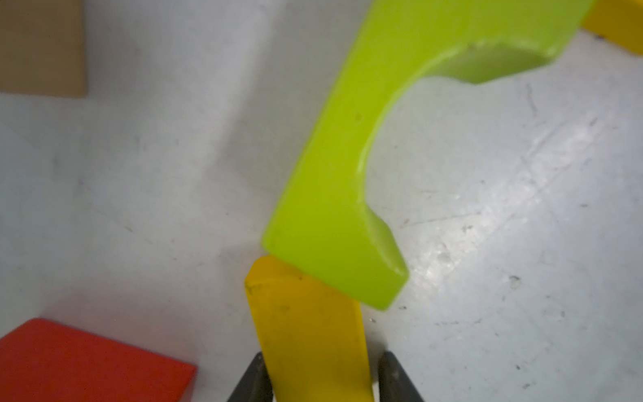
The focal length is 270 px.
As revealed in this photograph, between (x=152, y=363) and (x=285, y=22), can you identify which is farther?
(x=152, y=363)

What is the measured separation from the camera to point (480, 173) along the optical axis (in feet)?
0.249

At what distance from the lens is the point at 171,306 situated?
9.0 cm

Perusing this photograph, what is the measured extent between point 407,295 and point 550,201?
0.047 meters

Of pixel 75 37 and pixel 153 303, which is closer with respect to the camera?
pixel 75 37

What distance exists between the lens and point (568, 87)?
2.74 inches

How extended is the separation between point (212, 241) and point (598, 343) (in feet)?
0.422

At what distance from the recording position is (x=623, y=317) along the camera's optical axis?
3.43 inches

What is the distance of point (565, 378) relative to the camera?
0.308ft

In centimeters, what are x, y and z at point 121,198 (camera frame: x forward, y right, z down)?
(8.0, -5.9, -0.1)

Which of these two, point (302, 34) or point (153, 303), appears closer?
point (302, 34)

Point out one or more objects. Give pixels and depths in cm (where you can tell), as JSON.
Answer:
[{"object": "green arch", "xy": [337, 184]}, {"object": "table", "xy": [506, 261], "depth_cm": 8.3}, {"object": "yellow bar", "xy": [308, 324], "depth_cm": 7.5}]

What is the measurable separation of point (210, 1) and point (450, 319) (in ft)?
0.355

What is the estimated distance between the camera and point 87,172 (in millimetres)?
78

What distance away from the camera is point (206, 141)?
0.075 metres

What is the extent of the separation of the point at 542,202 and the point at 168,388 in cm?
12.4

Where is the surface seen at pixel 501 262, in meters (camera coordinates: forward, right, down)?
(0.083, 0.054, 0.017)

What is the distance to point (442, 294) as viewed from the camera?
0.284ft
